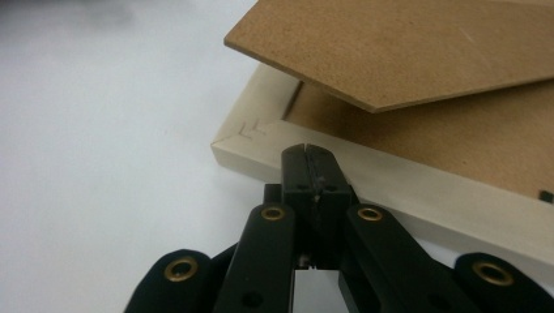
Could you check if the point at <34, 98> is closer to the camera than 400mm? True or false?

true

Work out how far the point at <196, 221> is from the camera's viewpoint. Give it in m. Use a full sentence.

In camera coordinates, the point at <196, 221> has a depth of 0.123m.

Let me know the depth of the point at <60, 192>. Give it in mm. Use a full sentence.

The point at <60, 192> lies at roughly 131mm from the camera.

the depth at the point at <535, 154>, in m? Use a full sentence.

The range from the camera to the point at <535, 154> is 0.135m.

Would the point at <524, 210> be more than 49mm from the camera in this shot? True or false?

true

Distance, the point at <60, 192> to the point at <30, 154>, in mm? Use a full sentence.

The distance from the point at <60, 192> to the point at <30, 154> is 31mm.

